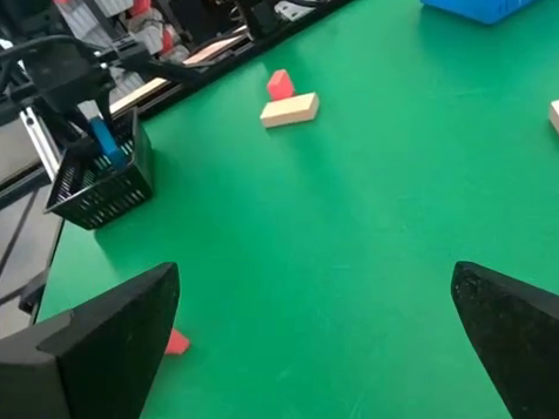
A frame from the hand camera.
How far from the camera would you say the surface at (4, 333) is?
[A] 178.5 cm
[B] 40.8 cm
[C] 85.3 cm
[A]
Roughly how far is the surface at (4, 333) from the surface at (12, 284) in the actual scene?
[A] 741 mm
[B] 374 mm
[B]
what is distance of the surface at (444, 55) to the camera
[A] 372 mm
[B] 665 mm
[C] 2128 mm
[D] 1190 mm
[A]
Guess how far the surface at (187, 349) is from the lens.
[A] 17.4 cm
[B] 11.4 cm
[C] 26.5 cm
[C]
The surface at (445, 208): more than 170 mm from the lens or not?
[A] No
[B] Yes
[B]
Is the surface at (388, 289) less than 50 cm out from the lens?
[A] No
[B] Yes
[B]
